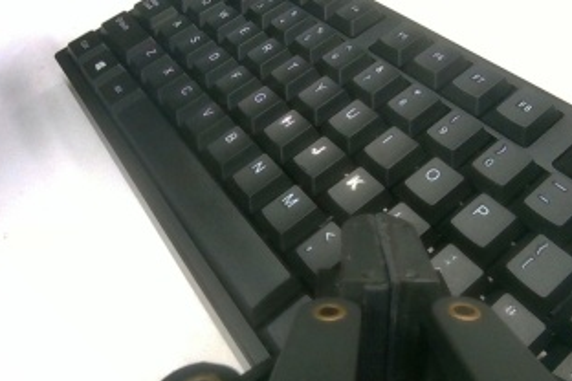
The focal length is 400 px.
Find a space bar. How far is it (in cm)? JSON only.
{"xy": [259, 283], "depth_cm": 11.3}
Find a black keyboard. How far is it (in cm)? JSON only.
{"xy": [294, 114], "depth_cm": 14.3}
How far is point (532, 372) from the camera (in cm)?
5.4
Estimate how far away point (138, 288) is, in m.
0.139
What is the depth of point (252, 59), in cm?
16.4
